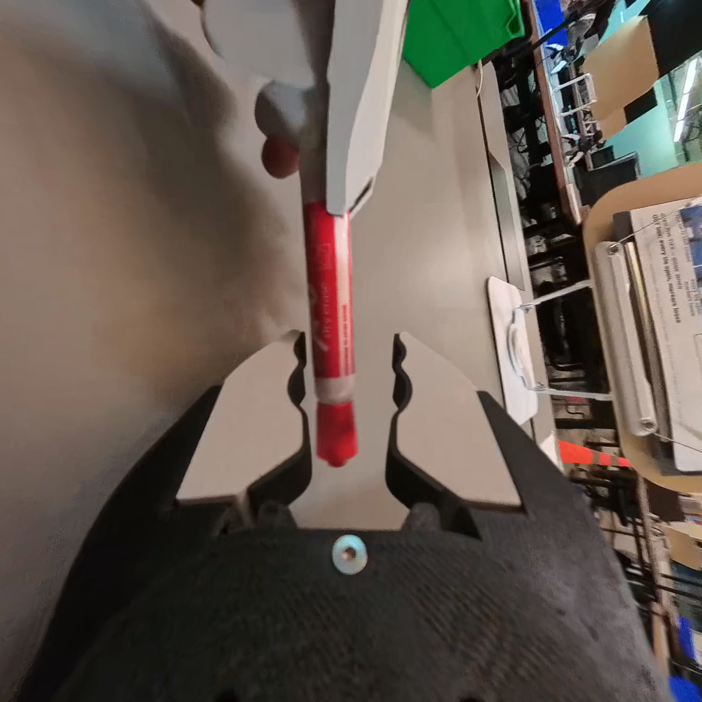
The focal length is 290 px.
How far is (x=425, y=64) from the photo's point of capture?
0.344 m

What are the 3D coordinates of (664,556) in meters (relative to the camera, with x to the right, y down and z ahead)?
(3.310, 2.174, 3.113)

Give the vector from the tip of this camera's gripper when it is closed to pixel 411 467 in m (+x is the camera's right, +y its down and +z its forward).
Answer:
(0.015, 0.035, -0.076)

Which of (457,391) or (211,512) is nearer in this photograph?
(211,512)

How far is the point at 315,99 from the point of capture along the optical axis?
91mm

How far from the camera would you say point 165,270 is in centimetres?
13.0

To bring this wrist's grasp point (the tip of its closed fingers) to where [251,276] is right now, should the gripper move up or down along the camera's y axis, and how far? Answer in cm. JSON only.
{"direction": "up", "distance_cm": 3.3}

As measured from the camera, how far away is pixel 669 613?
7.930ft

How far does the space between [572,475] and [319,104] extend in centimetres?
512.7

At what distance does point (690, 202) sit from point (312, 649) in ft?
1.570

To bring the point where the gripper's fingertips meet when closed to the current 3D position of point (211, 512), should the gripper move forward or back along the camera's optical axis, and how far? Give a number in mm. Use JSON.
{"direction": "back", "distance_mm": 86}

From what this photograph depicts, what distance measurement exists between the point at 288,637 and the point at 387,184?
0.307m

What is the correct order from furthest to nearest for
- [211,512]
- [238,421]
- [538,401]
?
1. [538,401]
2. [238,421]
3. [211,512]

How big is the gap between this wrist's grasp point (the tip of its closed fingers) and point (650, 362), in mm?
357

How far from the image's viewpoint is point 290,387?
95 millimetres

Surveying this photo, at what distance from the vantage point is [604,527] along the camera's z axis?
13.099ft

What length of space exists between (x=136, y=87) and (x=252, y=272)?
9.1cm

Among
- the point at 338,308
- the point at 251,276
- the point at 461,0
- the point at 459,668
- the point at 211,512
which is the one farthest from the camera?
the point at 461,0

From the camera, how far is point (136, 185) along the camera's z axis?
4.98 inches

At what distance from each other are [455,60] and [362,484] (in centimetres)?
46.4

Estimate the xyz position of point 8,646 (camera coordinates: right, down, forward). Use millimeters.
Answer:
(-100, 86, 86)

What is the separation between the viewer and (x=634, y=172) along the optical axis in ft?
7.773

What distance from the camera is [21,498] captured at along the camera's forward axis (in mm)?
92

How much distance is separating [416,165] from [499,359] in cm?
27.2

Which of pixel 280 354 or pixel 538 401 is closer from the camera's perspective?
pixel 280 354

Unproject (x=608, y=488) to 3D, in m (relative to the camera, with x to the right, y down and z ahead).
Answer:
(3.222, 1.720, 3.679)

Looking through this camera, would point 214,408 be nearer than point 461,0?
Yes
